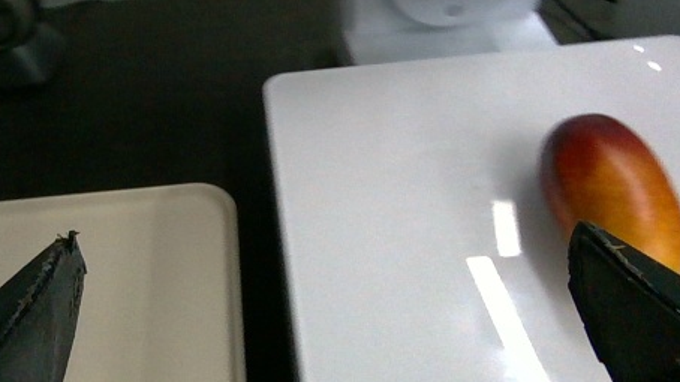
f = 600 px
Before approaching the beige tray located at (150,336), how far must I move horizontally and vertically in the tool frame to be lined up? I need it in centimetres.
left 8.9, then down 27.8
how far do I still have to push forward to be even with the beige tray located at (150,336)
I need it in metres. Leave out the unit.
0.204
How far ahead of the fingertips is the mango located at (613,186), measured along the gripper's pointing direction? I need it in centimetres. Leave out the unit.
17.8
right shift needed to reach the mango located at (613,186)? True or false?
true
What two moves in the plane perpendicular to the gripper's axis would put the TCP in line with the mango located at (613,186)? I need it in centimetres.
right 17.6, then down 12.8
